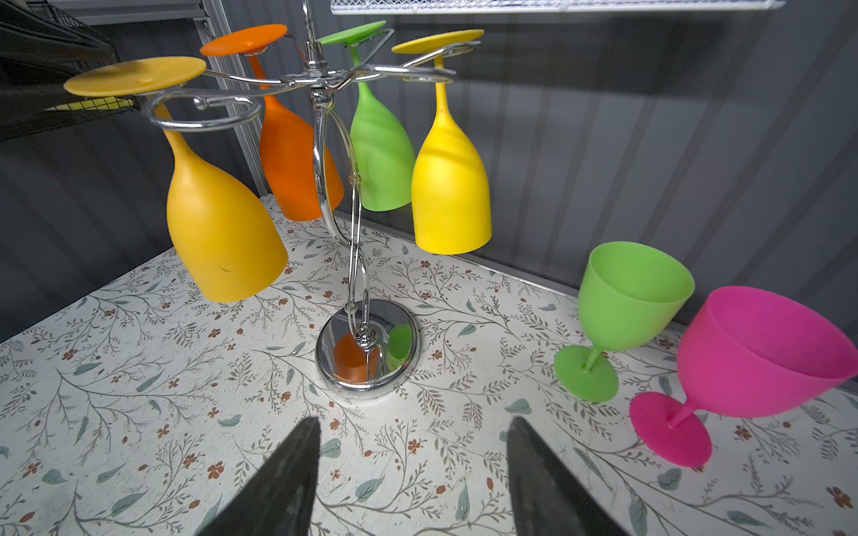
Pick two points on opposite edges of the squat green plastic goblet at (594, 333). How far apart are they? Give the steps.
Actual size ≈ 18.4 cm
Edge pixels: (560, 380), (658, 250)
Size in the image = √((658 − 560)² + (380 − 250)²) = 163 px
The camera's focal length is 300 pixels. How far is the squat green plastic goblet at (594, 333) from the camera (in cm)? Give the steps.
Distance from the camera = focal length × actual size / size in the image = 300 × 18.4 / 163 = 33.9 cm
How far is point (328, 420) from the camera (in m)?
0.36
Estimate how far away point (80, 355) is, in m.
0.45
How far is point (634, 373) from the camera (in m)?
0.38
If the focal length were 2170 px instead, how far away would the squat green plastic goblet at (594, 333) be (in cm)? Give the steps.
Distance from the camera = focal length × actual size / size in the image = 2170 × 18.4 / 163 = 245.0 cm
